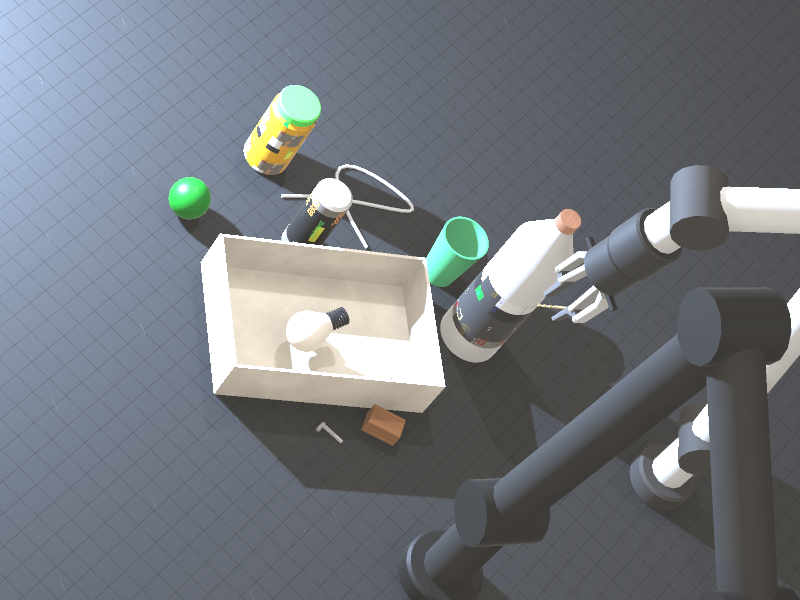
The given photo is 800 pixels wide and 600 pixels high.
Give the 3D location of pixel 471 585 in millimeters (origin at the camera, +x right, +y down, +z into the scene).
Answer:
(92, 368, 3209)

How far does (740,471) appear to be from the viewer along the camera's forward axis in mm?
2592

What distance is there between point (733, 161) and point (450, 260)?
640 millimetres

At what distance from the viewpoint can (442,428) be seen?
3.36 metres

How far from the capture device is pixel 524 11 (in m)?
3.82

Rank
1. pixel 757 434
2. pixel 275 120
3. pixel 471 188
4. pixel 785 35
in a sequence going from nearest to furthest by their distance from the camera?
pixel 757 434
pixel 275 120
pixel 471 188
pixel 785 35

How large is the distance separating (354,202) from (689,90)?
0.68 meters

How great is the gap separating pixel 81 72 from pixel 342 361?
538 millimetres

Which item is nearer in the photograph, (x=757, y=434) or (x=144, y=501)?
(x=757, y=434)

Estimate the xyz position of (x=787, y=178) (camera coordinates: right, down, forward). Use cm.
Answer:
(60.3, -18.9, 387.7)

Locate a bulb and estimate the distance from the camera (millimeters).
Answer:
(314, 328), 3267 millimeters

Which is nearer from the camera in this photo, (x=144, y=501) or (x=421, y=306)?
(x=144, y=501)

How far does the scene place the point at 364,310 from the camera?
11.164 feet

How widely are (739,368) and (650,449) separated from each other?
84.9 centimetres

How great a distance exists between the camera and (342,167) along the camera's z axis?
3.51m

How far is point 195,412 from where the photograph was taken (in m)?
3.21

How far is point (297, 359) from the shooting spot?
130.53 inches

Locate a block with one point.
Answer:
(383, 425)

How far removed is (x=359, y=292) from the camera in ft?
11.20
